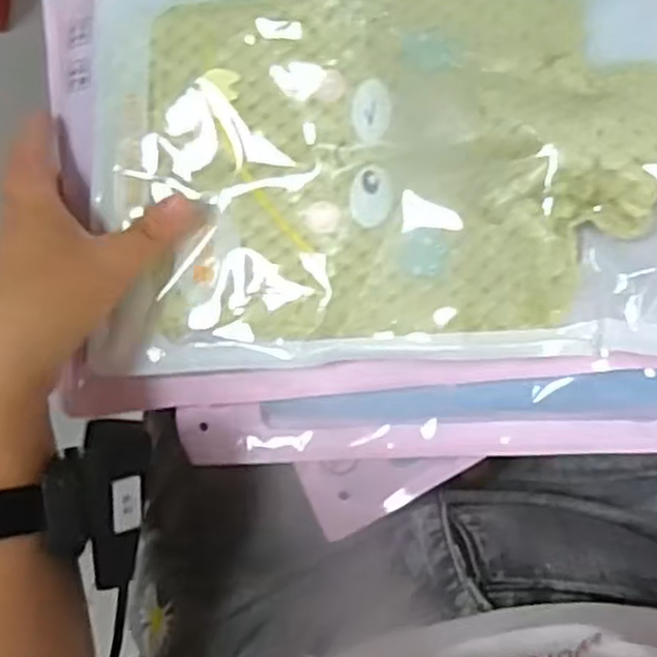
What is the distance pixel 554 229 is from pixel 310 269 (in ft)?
0.392

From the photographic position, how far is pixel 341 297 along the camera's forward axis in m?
0.381

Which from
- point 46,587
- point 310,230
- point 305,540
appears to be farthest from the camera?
point 305,540

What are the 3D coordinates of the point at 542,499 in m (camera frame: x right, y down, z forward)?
(0.116, 0.091, 0.425)

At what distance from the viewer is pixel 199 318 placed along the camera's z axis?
0.403 metres

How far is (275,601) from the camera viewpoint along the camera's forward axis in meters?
0.443

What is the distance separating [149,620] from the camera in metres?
0.497

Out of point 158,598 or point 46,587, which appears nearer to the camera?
point 46,587

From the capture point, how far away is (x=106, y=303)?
38.1cm

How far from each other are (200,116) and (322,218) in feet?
0.275

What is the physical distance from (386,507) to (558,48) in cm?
25.0

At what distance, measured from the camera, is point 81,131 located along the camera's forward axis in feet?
1.415

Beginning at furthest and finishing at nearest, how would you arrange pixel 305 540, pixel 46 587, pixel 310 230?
1. pixel 305 540
2. pixel 310 230
3. pixel 46 587

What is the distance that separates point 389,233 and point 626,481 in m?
0.184

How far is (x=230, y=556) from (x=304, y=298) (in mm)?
171

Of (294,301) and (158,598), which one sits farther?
(158,598)

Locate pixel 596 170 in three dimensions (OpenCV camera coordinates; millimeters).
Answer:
(113, -67, 320)

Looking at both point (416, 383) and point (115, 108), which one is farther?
point (115, 108)

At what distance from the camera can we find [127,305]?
0.409 m

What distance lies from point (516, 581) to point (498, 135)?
0.673 ft

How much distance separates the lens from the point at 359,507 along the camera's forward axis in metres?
0.433

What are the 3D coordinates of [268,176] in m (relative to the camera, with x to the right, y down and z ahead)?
(-0.030, -0.077, 0.396)

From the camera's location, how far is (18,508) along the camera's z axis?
348 millimetres
